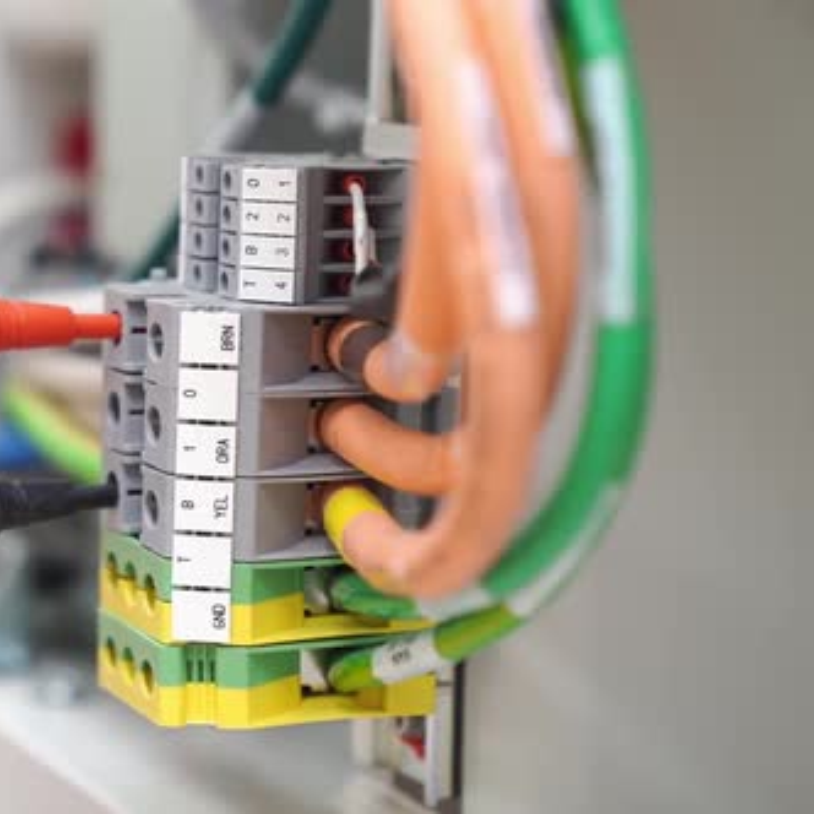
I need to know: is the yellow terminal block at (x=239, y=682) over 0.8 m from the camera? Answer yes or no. no
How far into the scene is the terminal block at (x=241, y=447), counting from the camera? 0.368 m
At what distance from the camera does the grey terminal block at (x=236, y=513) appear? 0.369 m
